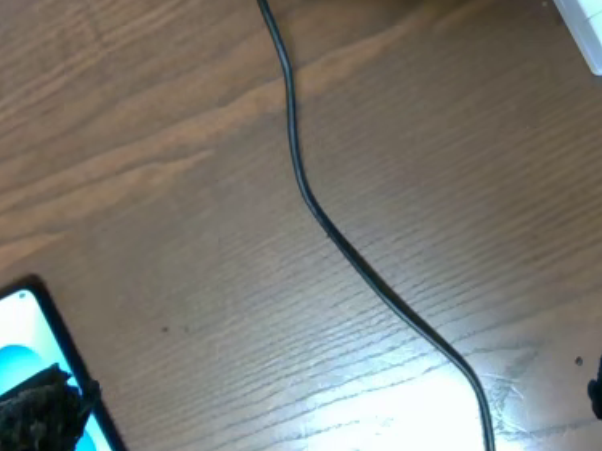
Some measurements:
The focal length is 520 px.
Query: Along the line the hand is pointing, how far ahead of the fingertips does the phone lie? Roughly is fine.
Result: The phone is 0.18 m ahead.
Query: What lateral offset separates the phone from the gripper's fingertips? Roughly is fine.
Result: 0.19 m left, more or less.
